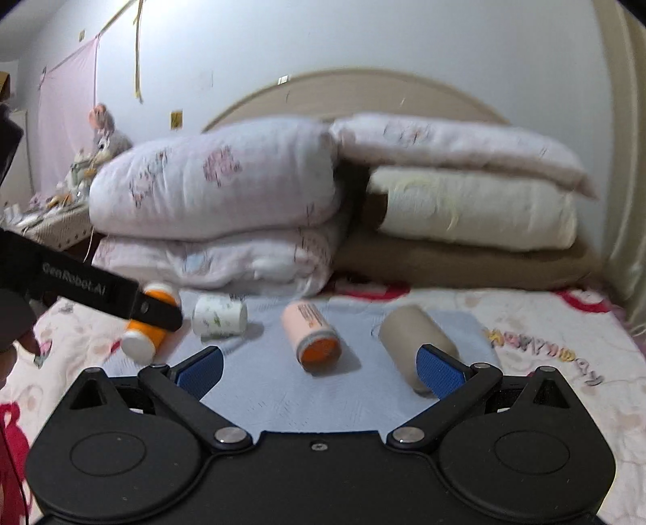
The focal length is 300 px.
<question>what is distance of the surface at (361, 218) to the camera</question>
<answer>62.2 cm</answer>
<question>Where in the image do you see a taupe cup, and how far from the camera (in cm)?</question>
<answer>(412, 335), 36.1 cm</answer>
<question>What's the camera depth reading for the white leaf-patterned cup?</question>
<answer>45.6 cm</answer>
<question>Which one is closer to the lens, the surface at (225, 402) or the surface at (183, 119), in this image?</question>
<answer>The surface at (225, 402)</answer>
<question>What's the camera depth reading for the light blue mat at pixel (283, 388)?</question>
<answer>37.6 cm</answer>
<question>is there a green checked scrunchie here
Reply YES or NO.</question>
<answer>NO</answer>
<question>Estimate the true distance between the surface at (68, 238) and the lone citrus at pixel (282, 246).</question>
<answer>No lone citrus visible</answer>
